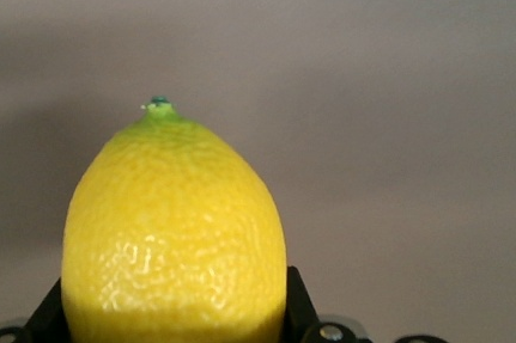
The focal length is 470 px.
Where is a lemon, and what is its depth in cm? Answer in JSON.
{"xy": [174, 269], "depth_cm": 11.3}
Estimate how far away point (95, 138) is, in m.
0.256
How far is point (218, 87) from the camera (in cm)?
25.8
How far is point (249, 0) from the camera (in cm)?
24.8
